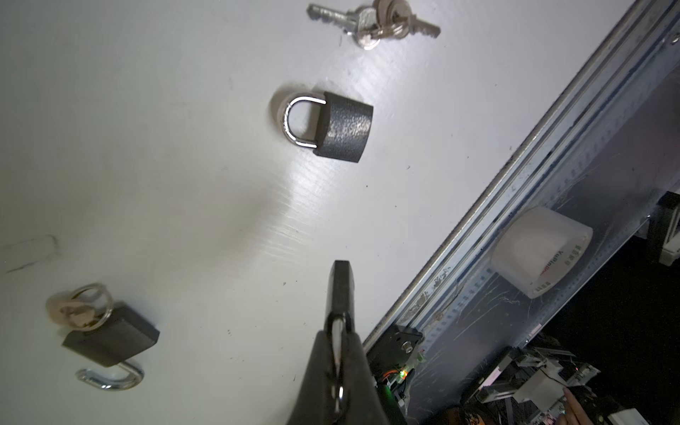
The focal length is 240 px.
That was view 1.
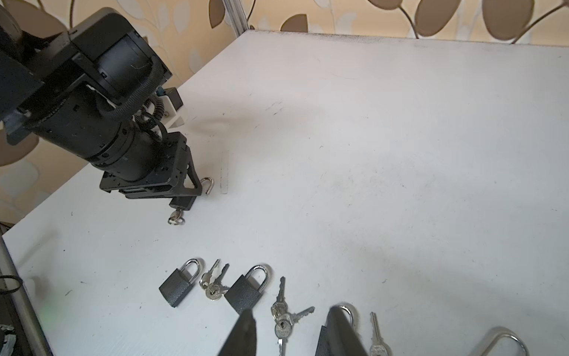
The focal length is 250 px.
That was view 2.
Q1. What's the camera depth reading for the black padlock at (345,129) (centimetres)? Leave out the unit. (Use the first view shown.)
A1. 13.0

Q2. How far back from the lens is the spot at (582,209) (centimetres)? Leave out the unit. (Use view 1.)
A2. 33.8

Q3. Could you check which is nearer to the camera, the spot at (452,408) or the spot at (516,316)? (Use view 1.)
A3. spot at (516,316)

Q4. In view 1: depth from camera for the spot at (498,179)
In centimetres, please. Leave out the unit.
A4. 23.0

